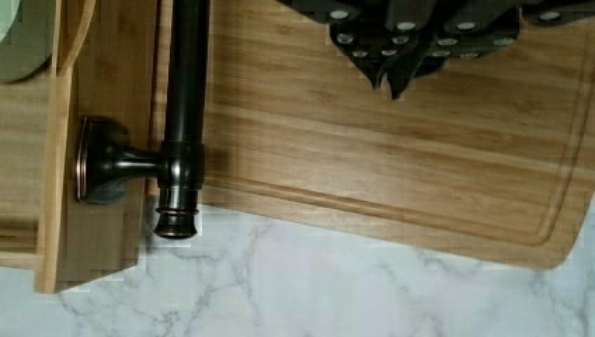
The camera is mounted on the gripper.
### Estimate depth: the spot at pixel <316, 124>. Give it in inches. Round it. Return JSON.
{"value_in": 13}

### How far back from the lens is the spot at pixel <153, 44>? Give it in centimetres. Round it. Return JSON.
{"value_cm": 33}

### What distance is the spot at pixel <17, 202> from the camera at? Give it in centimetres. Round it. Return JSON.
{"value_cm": 33}

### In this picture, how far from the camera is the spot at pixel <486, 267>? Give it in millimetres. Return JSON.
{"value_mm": 316}

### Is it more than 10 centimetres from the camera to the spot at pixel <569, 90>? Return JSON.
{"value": true}

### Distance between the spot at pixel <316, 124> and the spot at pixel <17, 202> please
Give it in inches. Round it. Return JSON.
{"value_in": 9}

